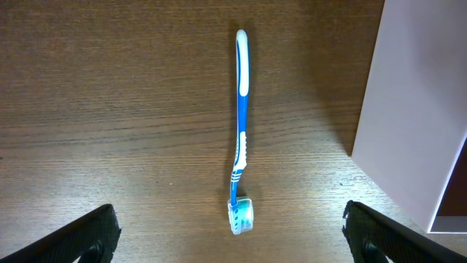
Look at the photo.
**Question:** How far do the arm's fingertips sit from the blue toothbrush?
**Answer:** about 14.3 centimeters

